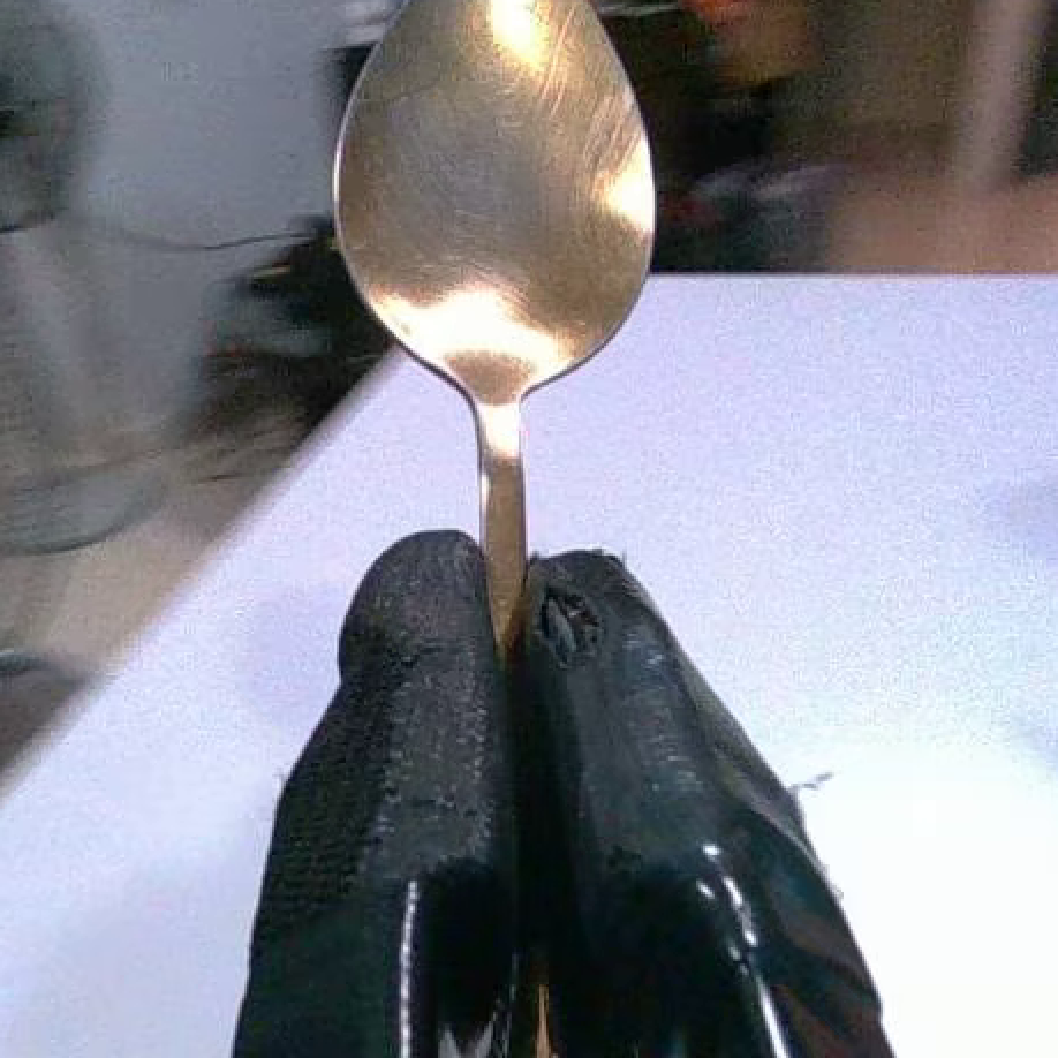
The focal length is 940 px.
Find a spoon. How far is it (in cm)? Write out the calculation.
Location: (489, 183)
Endpoints: (398, 340), (650, 239)
Size in the image = √((650 - 398)² + (340 - 239)²) = 271 px
Actual size ≈ 3.4 cm
Depth = focal length × actual size / size in the image = 940 × 3.4 / 271 = 11.8 cm
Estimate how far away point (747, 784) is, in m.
0.061
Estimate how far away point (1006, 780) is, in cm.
29.7
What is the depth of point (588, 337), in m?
0.117
